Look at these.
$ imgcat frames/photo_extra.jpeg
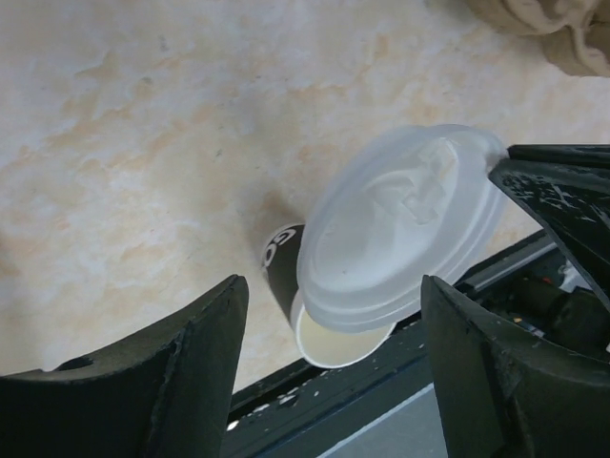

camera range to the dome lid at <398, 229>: 161 millimeters.
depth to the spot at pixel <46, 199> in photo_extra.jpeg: 282 millimeters.
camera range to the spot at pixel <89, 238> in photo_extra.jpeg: 302 millimeters.
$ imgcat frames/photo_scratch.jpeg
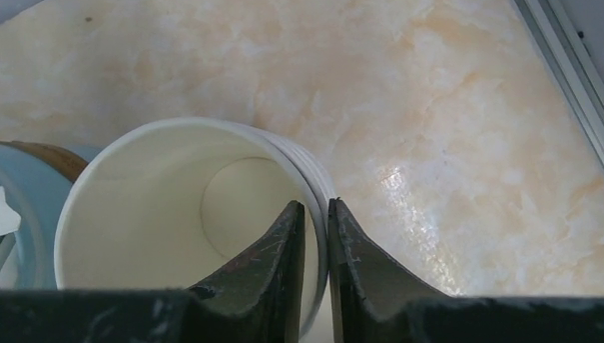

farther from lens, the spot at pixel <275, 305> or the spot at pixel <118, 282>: The spot at pixel <118, 282>.
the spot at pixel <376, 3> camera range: 332 millimeters.
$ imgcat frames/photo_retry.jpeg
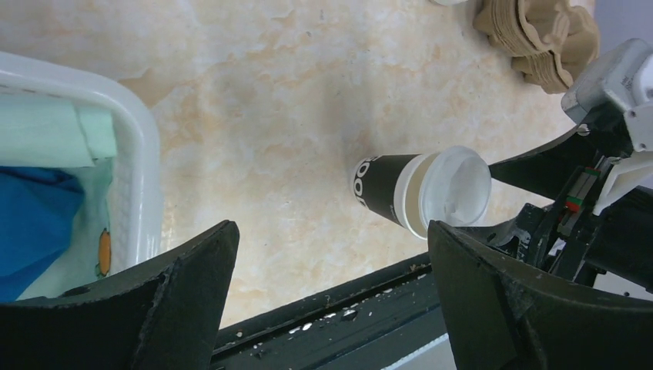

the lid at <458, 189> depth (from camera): 300 millimeters.
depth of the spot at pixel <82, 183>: 242 millimeters.
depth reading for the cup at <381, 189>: 336 millimeters.
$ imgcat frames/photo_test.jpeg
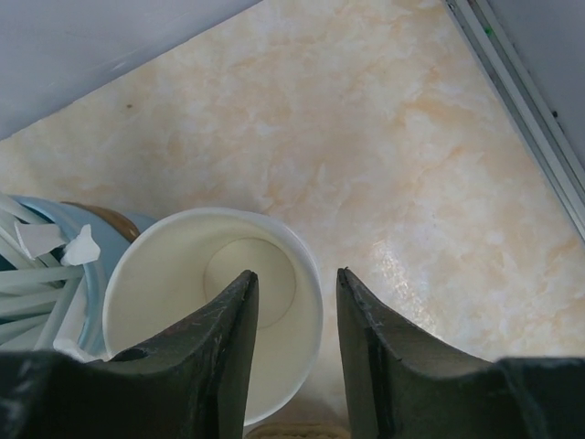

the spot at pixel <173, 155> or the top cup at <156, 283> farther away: The spot at pixel <173, 155>.
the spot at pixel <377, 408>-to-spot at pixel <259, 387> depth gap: 101 millimeters.
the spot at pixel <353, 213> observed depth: 355 millimeters.
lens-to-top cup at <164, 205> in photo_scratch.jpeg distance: 189 millimeters.
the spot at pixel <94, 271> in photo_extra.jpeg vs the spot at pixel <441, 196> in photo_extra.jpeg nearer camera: The spot at pixel <441, 196> in photo_extra.jpeg.
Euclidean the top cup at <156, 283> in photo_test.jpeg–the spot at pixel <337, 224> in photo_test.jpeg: 193 millimeters.
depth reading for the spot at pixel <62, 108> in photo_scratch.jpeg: 334 millimeters.
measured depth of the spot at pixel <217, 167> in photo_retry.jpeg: 320 millimeters.
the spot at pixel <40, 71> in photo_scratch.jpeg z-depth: 333 millimeters.
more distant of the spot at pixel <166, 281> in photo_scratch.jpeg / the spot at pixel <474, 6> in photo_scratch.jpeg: The spot at pixel <474, 6> in photo_scratch.jpeg.
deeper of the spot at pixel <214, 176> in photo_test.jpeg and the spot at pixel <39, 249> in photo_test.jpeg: The spot at pixel <214, 176> in photo_test.jpeg.
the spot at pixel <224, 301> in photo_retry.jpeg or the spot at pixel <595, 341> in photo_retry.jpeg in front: The spot at pixel <595, 341> in photo_retry.jpeg.
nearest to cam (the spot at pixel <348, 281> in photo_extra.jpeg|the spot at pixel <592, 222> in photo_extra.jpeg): The spot at pixel <592, 222> in photo_extra.jpeg.
